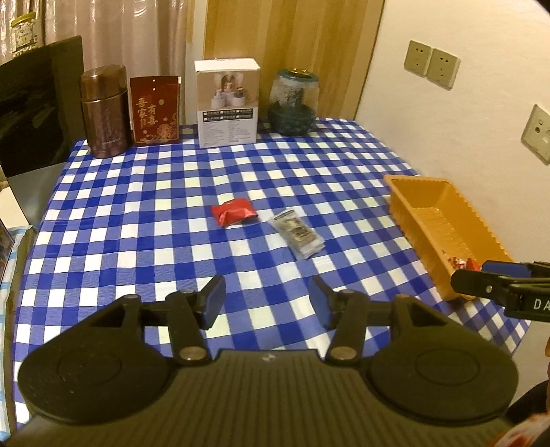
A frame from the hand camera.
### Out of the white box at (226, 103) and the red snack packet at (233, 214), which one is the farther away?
the white box

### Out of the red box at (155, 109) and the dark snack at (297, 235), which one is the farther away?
the red box

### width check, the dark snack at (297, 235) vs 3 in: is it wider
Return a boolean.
false

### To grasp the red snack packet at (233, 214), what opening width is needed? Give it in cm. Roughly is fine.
around 4 cm

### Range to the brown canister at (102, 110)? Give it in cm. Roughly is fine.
around 42 cm

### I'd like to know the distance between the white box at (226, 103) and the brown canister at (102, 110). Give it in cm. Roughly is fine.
around 27 cm

